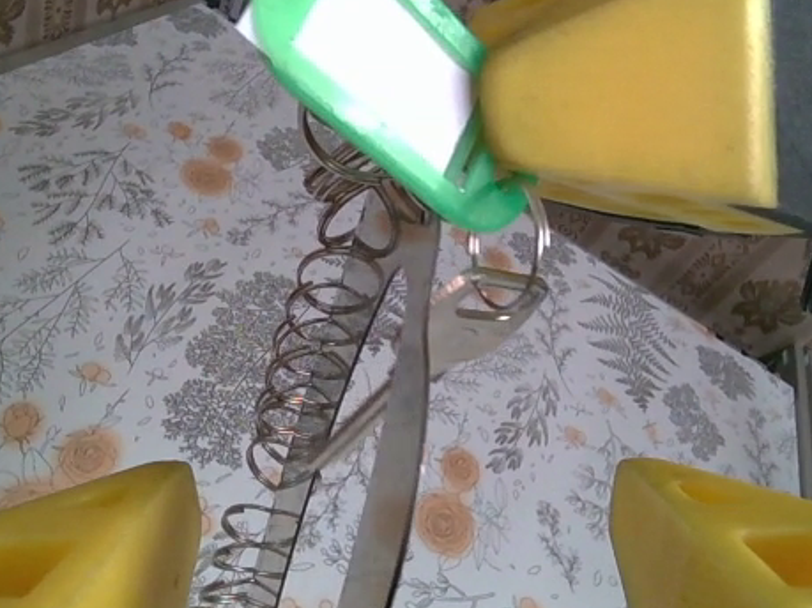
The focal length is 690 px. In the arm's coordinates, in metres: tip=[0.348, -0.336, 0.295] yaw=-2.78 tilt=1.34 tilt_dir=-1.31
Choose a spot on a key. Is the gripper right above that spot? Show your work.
Key: at (370, 52)
Where the gripper would land: below the image
Gap right in the image ~ -0.022 m
Gap up in the image ~ 0.026 m
Image right, in the arm's axes = (cos(yaw), sin(yaw)) = (cos(-2.78), sin(-2.78)) = (-0.935, -0.354)
Image up, in the arm's axes = (-sin(yaw), cos(yaw)) = (0.354, -0.935)
Move = gap right * image right + gap up * image up = -0.022 * (-0.935, -0.354) + 0.026 * (0.354, -0.935) = (0.030, -0.017) m
Target = tip + move = (0.348, -0.336) + (0.030, -0.017) = (0.378, -0.353) m
Distance to move = sqrt(0.030**2 + (-0.017)**2) = 0.034 m
Lined up (within 0.02 m)? 0.034 >= 0.02, so no
